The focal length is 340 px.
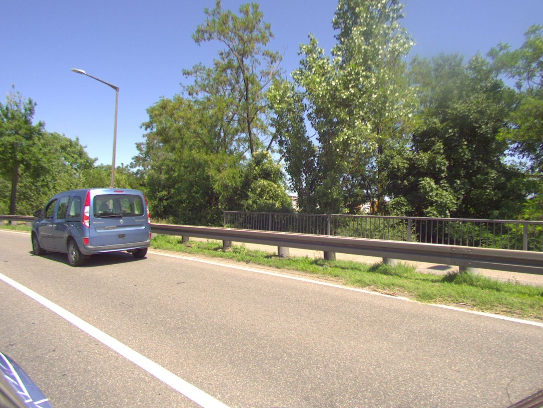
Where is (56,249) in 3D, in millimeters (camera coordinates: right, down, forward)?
(-5414, 1107, 8718)

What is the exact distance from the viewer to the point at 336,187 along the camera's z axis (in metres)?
10.9

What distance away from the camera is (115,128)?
21.5 metres

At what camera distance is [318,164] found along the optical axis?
1110 cm

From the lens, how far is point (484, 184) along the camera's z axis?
1339 cm

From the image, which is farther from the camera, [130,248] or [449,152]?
[449,152]

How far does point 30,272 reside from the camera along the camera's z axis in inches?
289

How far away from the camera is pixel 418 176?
38.9 ft

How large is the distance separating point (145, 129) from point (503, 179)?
34625mm

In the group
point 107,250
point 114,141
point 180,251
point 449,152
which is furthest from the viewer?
point 114,141

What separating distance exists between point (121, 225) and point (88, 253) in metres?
0.87

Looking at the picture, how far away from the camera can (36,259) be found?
356 inches

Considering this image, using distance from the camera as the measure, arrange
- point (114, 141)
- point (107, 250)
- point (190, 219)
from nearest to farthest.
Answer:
1. point (107, 250)
2. point (190, 219)
3. point (114, 141)

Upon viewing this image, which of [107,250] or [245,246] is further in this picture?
[245,246]

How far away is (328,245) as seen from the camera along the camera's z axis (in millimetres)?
6829

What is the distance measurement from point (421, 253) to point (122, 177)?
28225 mm

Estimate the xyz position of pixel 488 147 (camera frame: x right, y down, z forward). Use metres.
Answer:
(7.80, -1.97, 11.91)

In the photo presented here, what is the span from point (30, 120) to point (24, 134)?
1.07 metres

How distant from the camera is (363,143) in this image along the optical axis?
973 cm

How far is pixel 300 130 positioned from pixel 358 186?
7.55 metres

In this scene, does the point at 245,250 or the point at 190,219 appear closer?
the point at 245,250

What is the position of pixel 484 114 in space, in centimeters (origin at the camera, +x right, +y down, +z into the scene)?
(722, -296, 1122)

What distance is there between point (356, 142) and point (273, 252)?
155 inches
